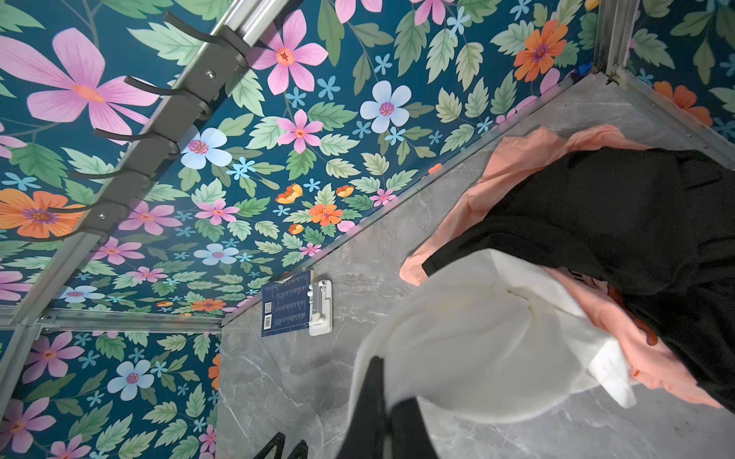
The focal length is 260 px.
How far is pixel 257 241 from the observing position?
0.611 metres

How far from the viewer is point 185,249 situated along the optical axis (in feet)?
1.835

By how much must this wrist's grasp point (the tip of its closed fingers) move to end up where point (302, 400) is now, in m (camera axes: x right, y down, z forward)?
(-0.178, 0.315, 0.466)

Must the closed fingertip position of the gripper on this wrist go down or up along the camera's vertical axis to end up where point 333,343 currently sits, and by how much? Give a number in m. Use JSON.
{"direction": "down", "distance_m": 0.200}

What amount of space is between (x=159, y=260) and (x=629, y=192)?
32.49 inches

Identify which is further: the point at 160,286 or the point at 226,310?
the point at 226,310

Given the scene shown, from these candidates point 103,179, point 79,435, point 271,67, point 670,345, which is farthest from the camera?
point 79,435

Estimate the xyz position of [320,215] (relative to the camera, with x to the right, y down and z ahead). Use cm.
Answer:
(-14.8, -1.3, 59.5)

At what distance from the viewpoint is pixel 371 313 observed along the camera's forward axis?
532 millimetres

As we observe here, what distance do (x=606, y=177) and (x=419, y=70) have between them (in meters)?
0.285

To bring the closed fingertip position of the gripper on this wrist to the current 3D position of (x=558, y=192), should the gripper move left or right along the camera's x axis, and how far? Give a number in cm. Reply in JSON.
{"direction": "right", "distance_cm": 23.0}

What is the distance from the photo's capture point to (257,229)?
57.6 cm

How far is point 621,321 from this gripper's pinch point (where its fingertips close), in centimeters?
28.9

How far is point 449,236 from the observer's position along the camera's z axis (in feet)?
1.529

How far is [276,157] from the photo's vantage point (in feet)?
1.472

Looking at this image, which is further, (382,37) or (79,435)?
(79,435)

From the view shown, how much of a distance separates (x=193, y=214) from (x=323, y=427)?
0.468 meters

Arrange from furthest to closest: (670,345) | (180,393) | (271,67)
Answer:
(180,393) > (271,67) > (670,345)

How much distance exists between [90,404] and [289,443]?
1.565 feet

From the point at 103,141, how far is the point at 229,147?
14.6 cm

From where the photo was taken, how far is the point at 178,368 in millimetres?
746

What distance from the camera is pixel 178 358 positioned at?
0.759 metres

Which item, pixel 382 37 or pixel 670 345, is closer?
pixel 670 345

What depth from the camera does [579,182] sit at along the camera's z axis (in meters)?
0.327

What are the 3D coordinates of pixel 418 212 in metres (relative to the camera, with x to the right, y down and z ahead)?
(0.073, -0.018, 0.543)

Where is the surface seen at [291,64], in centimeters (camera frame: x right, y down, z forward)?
(-12.4, -19.6, 34.0)

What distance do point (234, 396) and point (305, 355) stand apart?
11.12 inches
